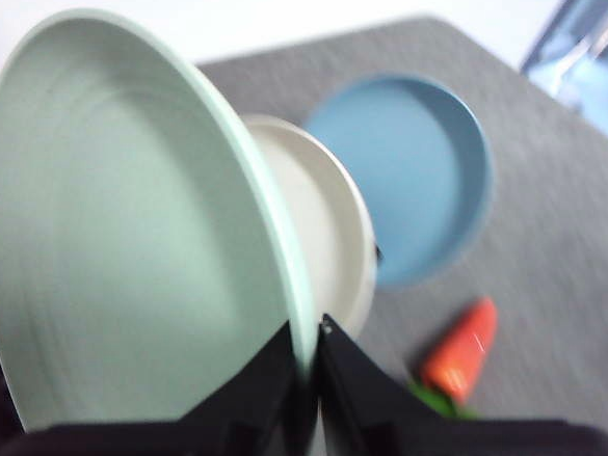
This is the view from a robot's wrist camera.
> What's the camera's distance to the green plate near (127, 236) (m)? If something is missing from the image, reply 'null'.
0.189
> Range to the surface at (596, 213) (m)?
0.653
